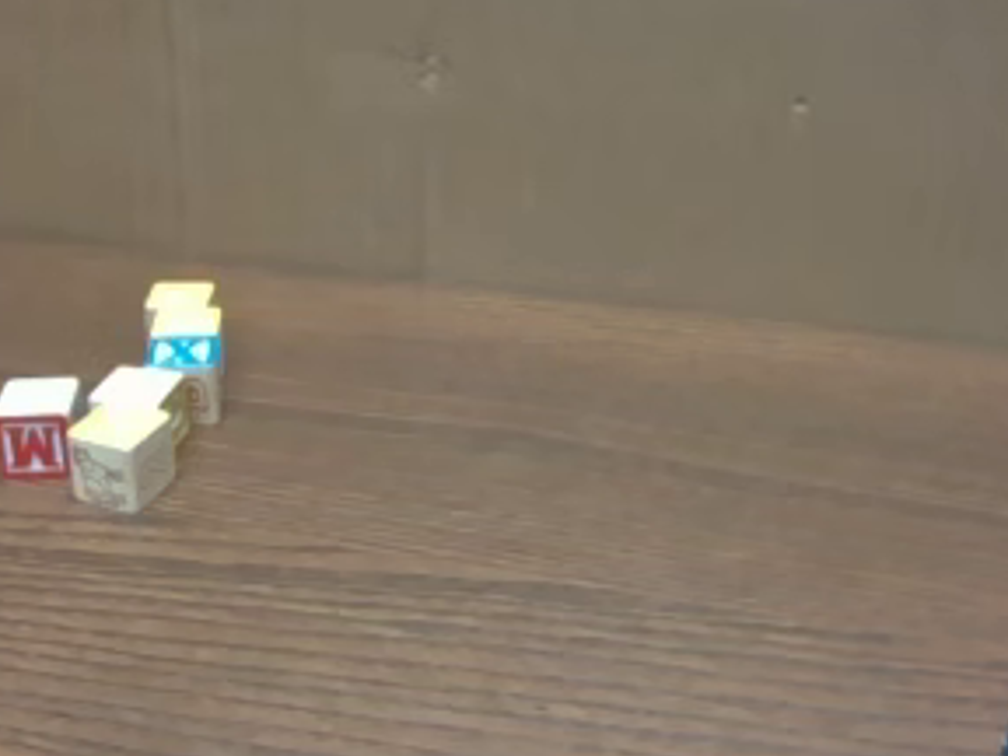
[request] Pushing the pale block seen at (120, 439) leftward: does that bring it nearer the image centre?
[reply] No.
[request] Hit the pale block seen at (120, 439) from its left side, as seen in the image: would it move toward the picture's middle?
[reply] Yes.
